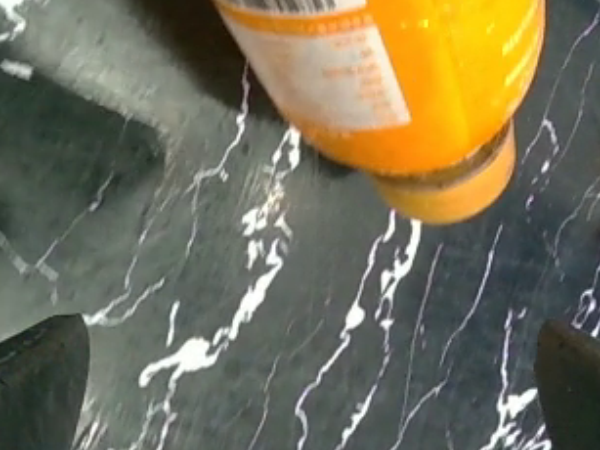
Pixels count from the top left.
I'm trying to tell which is farther from the camera, the surface at (18, 175) or the surface at (200, 180). Use a full sentence.

Of the surface at (18, 175) and the surface at (200, 180), the one with the larger depth is the surface at (200, 180).

What's the straight distance from the surface at (581, 288) over to the surface at (446, 143)? Use a full sentence.

The actual distance between the surface at (581, 288) and the surface at (446, 143) is close to 18.1 centimetres.

Could you estimate how far the surface at (245, 220) is from the camera? Use a full sentence.

Seen from the camera, the surface at (245, 220) lies at a depth of 20.2 centimetres.

Tell me if the surface at (446, 143) is nearer to the camera than 33 centimetres.

yes

Would the surface at (188, 298) be farther from the viewpoint than the surface at (22, 190)?

yes

